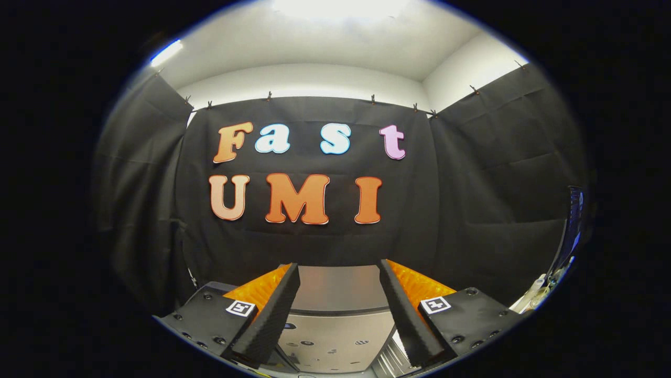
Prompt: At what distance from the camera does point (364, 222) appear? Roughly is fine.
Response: 84cm

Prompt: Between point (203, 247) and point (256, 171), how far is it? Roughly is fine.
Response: 64cm

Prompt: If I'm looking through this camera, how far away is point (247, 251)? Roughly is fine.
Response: 77cm

